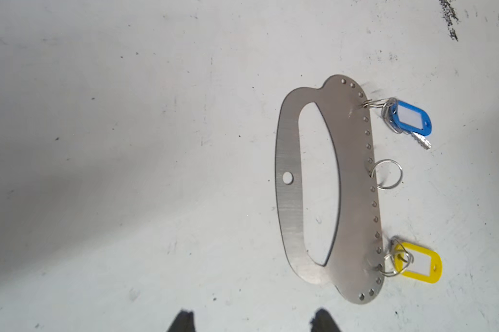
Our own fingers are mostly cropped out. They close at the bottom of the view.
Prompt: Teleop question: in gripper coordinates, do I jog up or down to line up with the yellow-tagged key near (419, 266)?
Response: down

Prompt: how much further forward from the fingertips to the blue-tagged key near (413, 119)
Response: around 189 mm

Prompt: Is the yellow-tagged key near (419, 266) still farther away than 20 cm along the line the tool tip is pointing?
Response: no

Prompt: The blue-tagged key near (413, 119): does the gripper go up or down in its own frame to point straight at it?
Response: down

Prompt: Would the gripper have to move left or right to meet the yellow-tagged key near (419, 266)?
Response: right

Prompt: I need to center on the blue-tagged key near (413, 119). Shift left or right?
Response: right

